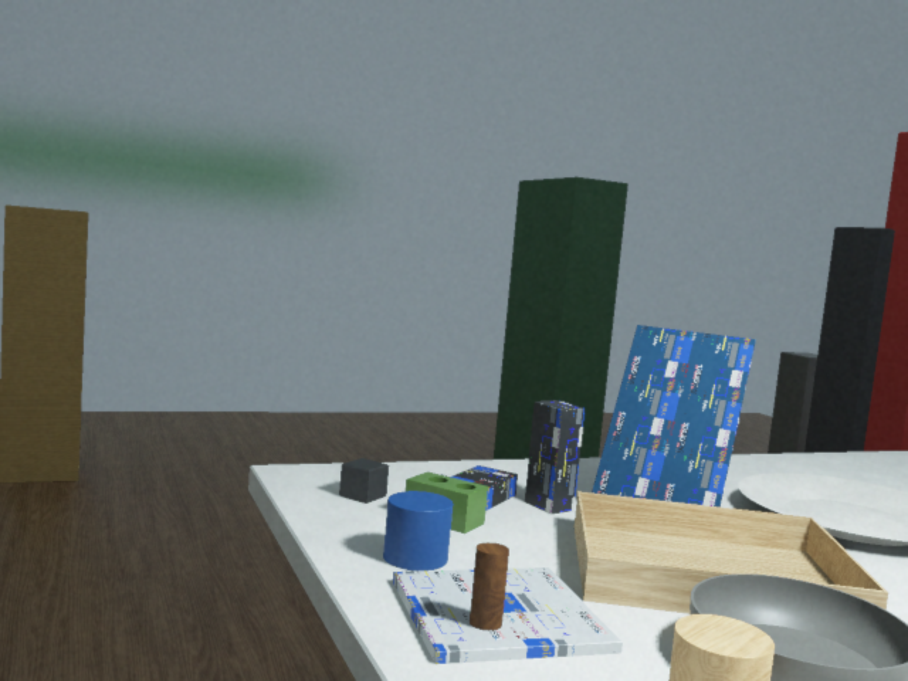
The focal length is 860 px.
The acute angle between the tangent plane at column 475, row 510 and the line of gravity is 0 deg.
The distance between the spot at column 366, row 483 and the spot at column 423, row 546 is 16.9 cm.
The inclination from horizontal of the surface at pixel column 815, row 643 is 0 deg.
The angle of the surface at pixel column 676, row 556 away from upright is 90 deg.
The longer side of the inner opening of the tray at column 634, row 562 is 21.2 cm.
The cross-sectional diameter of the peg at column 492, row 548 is 2.2 cm.
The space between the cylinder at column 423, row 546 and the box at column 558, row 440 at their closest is 16.9 cm.
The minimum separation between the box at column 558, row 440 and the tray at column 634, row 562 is 3.5 cm.
